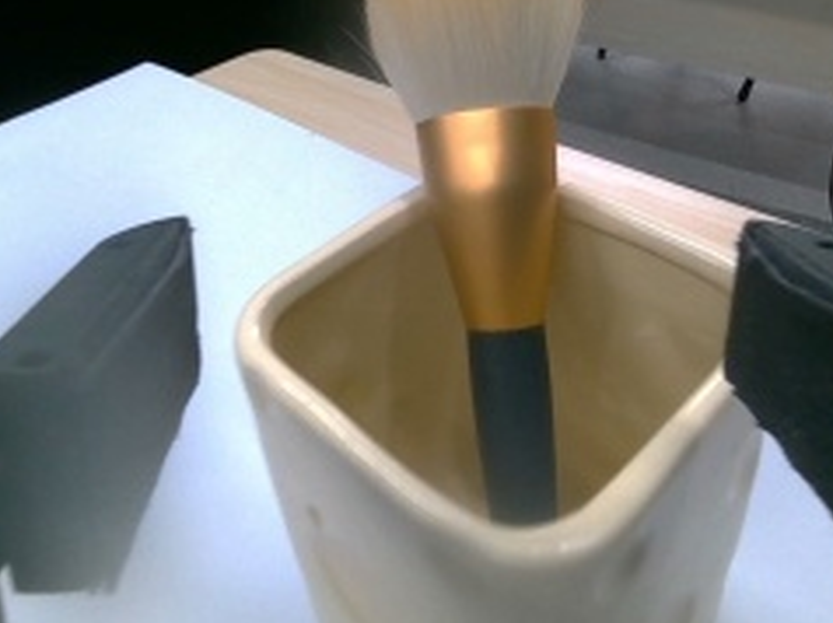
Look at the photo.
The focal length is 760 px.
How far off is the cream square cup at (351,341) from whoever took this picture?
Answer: Approx. 17.0 centimeters.
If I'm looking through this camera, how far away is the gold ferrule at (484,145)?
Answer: Approx. 15.3 centimeters.
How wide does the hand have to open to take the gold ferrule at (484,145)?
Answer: Approx. 2.5 centimeters.
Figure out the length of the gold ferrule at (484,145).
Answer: Approx. 4.5 centimeters.
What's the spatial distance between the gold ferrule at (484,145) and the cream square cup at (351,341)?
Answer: Approx. 5.3 centimeters.
